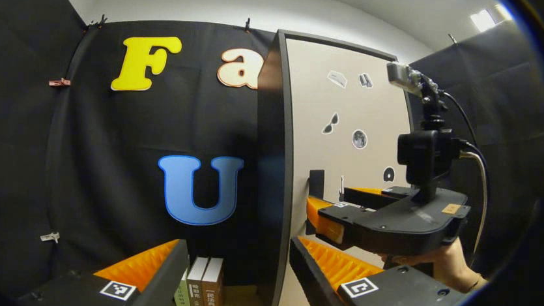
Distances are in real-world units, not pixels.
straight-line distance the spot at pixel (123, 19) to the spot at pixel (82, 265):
143.5 cm
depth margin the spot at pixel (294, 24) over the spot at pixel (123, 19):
44.6 cm
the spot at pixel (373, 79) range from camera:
49.8 cm
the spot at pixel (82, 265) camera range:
49.5 cm
